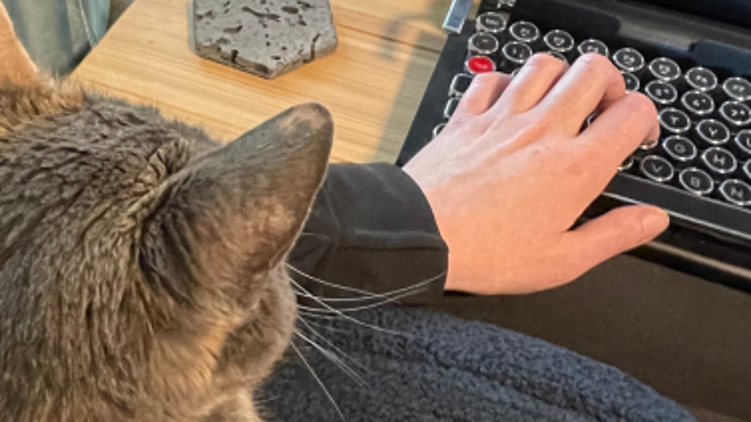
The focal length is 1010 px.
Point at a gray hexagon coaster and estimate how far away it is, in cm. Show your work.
Position in the image: (261, 26)
Edge pixels: (190, 22), (335, 28)
Size in pixels = √((335 - 190)² + (28 - 22)²) = 145 px
Physical size ≈ 10.0 cm
Distance from the camera = focal length · physical size / size in pixels = 1010 · 10.0 / 145 = 69.7 cm
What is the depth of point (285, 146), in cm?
36.1
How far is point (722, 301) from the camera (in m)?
0.535
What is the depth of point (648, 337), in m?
0.533
